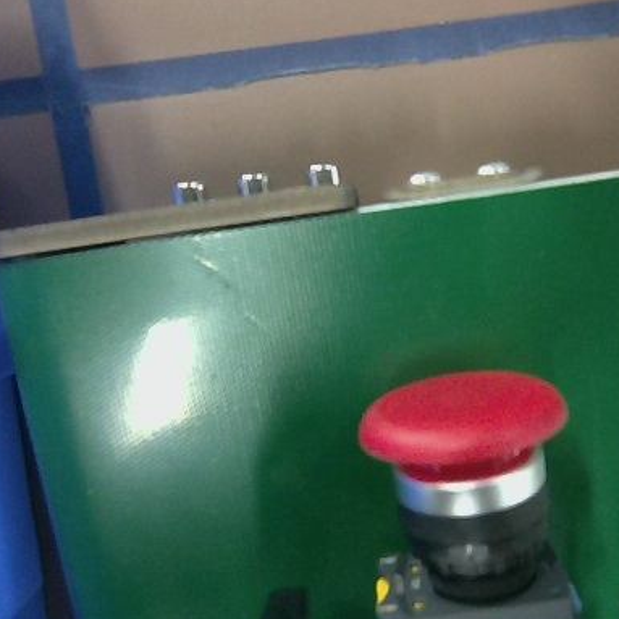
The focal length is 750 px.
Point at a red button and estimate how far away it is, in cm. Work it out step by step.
Location: (475, 424)
Opposite edges: (359, 434), (567, 417)
Apparent size = √((567 - 359)² + (434 - 417)²) = 209 px
Actual size ≈ 4.1 cm
Depth = focal length × actual size / apparent size = 750 × 4.1 / 209 = 14.7 cm
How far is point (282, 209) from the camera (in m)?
0.152
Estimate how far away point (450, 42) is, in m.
0.209
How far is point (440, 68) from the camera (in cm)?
21.0
